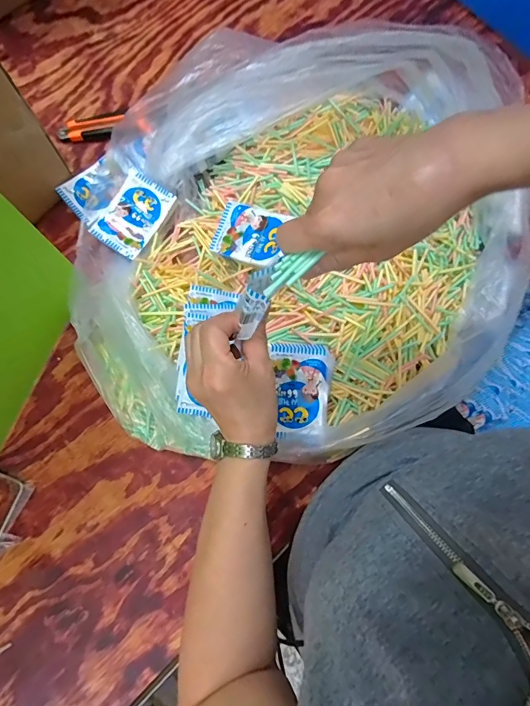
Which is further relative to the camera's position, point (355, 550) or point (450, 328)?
point (450, 328)

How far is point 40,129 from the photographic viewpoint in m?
0.494

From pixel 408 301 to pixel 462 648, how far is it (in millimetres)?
368

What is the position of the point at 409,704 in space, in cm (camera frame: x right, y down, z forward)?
(6.7, 16.4, 18.7)

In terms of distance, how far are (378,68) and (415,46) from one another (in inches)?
2.42

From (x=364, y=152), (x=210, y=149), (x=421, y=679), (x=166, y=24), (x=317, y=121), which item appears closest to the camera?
(x=421, y=679)

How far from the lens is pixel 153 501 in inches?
20.03

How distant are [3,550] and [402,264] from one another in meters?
0.609

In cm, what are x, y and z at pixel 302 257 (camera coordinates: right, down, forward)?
(2.6, -6.6, 27.8)

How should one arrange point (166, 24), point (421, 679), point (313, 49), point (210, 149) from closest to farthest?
1. point (421, 679)
2. point (313, 49)
3. point (210, 149)
4. point (166, 24)

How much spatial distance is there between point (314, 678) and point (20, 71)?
2.824 ft

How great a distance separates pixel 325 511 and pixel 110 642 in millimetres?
312

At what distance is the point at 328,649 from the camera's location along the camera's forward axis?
0.231 meters

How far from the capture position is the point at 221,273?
544 mm

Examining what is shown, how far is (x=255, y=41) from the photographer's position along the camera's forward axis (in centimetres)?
53.2

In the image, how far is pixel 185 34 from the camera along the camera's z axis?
66.5 centimetres

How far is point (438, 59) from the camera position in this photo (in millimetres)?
480

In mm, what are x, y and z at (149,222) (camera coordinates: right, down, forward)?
(-158, -178, 550)

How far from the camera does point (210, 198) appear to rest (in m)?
0.579

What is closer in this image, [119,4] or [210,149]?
[210,149]

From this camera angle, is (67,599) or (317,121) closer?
(67,599)

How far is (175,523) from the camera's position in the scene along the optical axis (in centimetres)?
50.8

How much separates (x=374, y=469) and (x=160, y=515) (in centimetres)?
27.5
